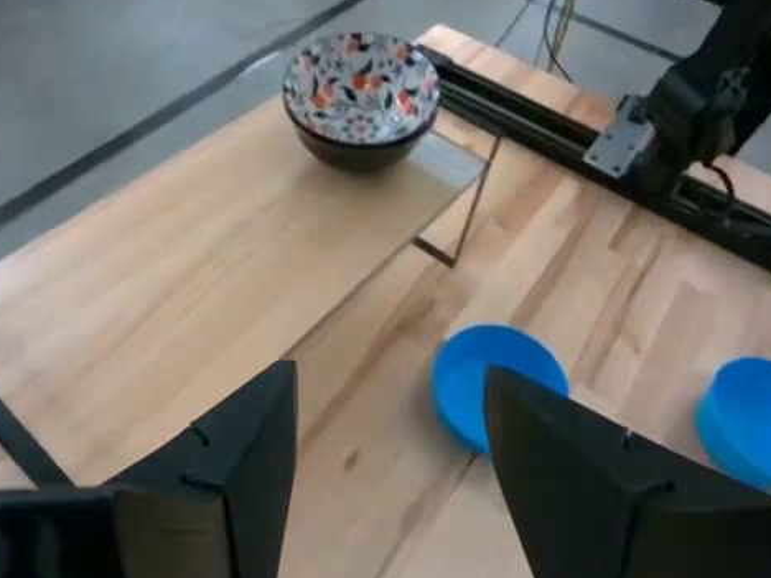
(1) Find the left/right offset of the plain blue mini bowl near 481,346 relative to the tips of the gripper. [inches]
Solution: From here, 4.5 inches right.
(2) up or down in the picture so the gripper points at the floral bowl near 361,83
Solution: Up.
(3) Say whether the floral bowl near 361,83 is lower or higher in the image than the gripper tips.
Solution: In the image, the floral bowl near 361,83 appears higher than the gripper tips.
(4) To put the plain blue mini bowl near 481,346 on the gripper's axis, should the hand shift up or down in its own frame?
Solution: It's down.
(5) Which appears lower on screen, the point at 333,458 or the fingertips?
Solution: The point at 333,458 is lower in the 2D image.
